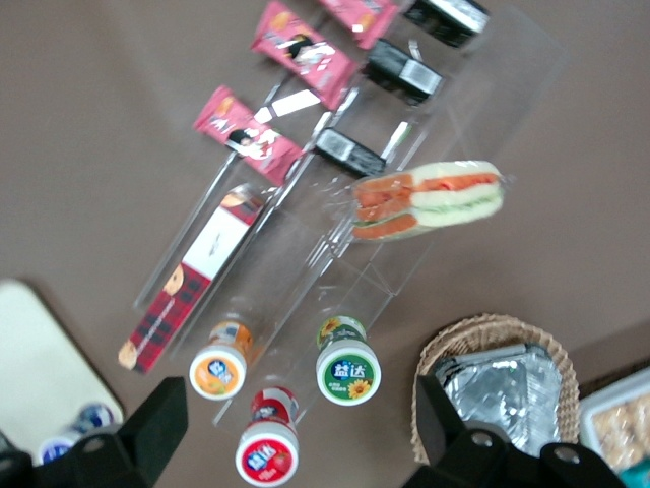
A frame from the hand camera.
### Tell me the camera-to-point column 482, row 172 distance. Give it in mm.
355

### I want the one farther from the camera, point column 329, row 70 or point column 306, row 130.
point column 306, row 130

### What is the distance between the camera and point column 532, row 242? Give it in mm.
558

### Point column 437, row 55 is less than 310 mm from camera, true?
No

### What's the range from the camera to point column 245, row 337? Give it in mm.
452

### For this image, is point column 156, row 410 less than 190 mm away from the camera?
Yes

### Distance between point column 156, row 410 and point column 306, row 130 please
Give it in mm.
447

